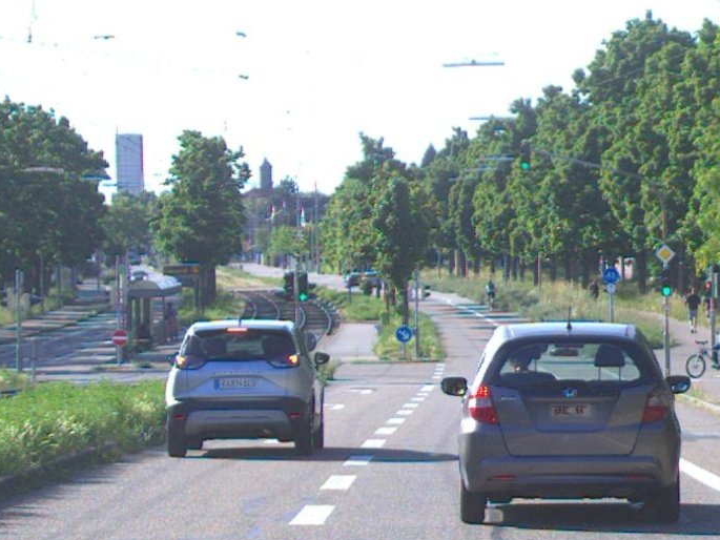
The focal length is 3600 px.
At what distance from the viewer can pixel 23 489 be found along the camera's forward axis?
1210 inches

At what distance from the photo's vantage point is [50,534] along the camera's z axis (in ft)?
82.6

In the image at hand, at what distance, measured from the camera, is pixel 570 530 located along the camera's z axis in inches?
973

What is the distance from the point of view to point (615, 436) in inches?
1021
